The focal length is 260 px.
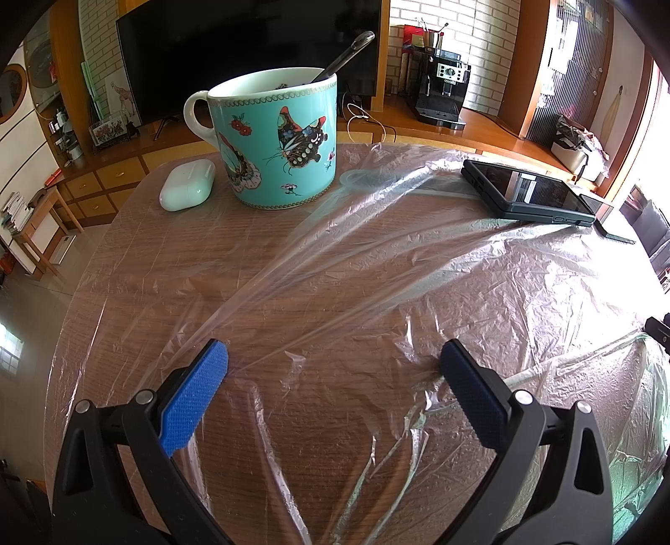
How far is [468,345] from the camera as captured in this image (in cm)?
11.3

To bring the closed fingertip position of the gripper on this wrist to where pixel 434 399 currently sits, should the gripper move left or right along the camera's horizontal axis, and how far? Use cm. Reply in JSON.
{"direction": "right", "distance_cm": 4.6}

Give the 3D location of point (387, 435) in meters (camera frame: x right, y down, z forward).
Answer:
(0.023, 0.068, 0.091)

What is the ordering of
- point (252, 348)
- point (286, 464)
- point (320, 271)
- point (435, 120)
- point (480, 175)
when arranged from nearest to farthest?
point (286, 464)
point (252, 348)
point (320, 271)
point (480, 175)
point (435, 120)

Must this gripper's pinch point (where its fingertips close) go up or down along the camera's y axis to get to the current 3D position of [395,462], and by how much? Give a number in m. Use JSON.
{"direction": "down", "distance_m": 0.043}

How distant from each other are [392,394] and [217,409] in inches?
3.07

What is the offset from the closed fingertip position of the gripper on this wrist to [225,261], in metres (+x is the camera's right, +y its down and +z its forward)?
(-0.062, -0.042, 0.011)

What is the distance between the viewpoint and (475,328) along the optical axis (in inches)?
4.64

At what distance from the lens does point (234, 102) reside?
107mm

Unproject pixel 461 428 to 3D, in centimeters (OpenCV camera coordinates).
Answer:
(5.8, 6.9, 9.0)

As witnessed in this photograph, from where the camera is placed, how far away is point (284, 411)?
9.7 cm

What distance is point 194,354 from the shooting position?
10.9 cm

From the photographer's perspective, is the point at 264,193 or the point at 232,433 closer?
the point at 232,433

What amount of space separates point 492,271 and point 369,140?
944 millimetres

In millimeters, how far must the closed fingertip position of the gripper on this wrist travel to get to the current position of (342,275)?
35

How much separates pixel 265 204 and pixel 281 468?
0.498 ft

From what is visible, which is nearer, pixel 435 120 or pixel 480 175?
pixel 480 175

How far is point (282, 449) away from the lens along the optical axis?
0.087 metres

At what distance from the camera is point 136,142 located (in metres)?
0.984

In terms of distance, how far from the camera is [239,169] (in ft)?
0.478

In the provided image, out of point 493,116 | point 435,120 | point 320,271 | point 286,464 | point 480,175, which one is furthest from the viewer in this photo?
point 493,116

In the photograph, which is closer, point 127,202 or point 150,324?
point 150,324

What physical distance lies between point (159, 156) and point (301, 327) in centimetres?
131.4

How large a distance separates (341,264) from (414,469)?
109mm

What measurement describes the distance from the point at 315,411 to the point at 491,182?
0.202 m

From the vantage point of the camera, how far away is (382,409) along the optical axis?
9.8 cm

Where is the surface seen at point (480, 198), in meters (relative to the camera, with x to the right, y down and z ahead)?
(0.121, -0.062, 0.178)
